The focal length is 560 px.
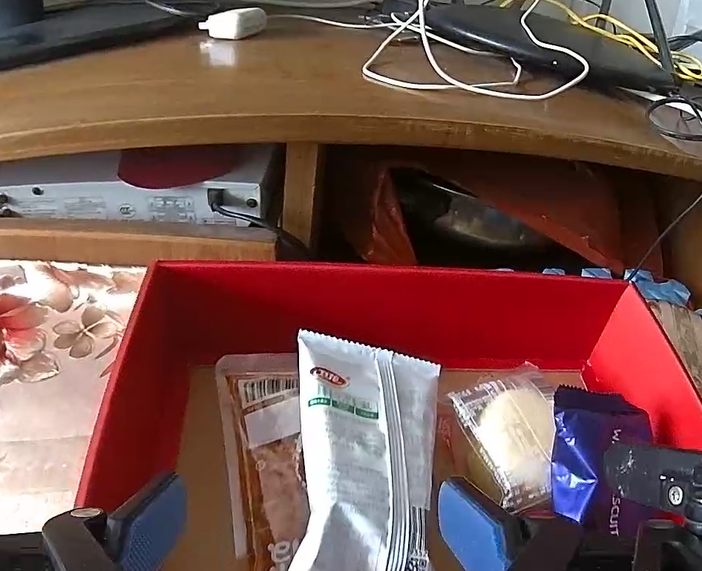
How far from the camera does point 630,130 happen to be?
14.04 inches

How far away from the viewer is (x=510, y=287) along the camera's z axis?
0.302 metres

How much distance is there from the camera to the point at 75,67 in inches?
15.53

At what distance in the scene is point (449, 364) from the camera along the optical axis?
32.7 cm

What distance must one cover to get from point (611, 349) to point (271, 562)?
0.236 meters

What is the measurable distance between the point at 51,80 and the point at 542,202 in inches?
15.83

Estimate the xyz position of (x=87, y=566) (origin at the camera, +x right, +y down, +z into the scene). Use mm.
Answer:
(-41, 43, 72)

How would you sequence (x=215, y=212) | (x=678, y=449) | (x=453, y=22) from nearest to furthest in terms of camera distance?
1. (x=678, y=449)
2. (x=215, y=212)
3. (x=453, y=22)

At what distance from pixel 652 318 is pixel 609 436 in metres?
0.092

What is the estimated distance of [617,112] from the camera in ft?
1.269

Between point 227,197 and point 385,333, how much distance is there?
0.148m

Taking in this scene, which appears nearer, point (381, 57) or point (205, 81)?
point (205, 81)

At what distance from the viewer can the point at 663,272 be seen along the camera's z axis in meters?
0.543

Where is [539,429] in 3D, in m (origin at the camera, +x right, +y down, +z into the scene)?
(0.090, 0.066, 0.245)

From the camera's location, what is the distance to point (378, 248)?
413 millimetres

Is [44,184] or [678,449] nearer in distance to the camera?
[678,449]

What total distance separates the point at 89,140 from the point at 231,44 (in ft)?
0.659

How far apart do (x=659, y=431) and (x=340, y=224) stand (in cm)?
27.1

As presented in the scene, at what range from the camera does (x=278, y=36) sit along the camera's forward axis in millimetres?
466

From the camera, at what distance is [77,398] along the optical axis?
28.4 centimetres

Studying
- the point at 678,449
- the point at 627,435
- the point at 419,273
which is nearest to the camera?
the point at 678,449

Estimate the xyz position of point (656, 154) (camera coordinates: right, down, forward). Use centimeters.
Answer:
(21.2, -9.6, 33.8)
